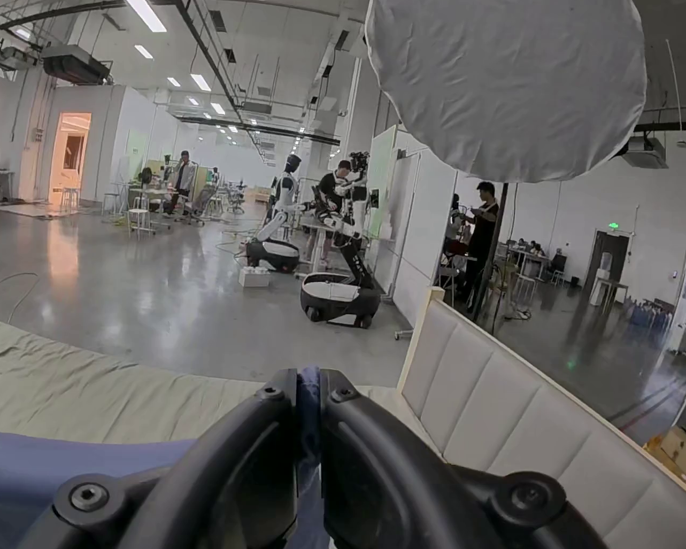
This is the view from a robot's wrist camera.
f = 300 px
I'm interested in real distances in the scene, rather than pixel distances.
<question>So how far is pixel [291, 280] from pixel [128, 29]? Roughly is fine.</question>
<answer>About 6.8 m</answer>
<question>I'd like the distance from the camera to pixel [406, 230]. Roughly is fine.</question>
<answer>About 3.4 m</answer>
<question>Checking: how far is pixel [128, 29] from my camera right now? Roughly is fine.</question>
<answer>About 4.0 m</answer>
